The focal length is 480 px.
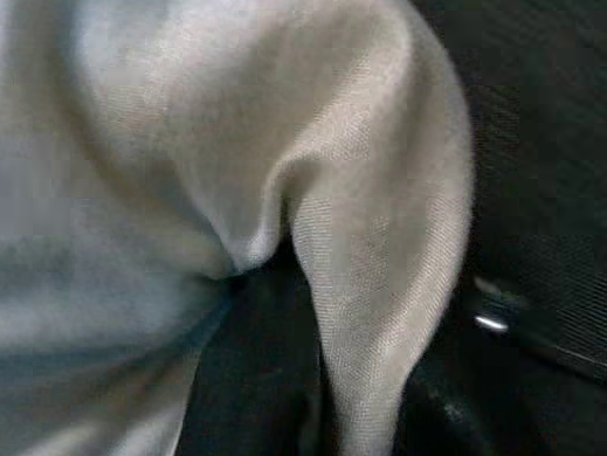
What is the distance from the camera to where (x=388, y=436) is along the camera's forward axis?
6.3 centimetres

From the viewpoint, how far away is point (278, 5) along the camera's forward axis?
59mm

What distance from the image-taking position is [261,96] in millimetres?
61

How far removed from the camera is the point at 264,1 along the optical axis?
59 millimetres

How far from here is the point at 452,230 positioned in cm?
6.4

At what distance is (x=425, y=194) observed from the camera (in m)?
0.063

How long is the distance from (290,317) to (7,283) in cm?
4.0

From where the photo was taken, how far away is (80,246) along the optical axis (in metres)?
0.065

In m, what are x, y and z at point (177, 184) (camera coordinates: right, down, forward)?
(-0.017, -0.006, 0.065)

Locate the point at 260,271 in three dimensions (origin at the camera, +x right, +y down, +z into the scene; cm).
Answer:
(-0.7, 0.7, 7.2)

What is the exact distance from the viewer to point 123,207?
6.4cm

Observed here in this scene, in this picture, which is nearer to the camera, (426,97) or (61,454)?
(426,97)

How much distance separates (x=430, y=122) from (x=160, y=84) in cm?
3.5

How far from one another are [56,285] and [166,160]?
0.080 feet

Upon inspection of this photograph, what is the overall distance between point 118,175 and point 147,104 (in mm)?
10

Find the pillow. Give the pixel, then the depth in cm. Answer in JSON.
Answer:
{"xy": [364, 240], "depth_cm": 6.3}

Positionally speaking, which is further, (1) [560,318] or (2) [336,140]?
(1) [560,318]
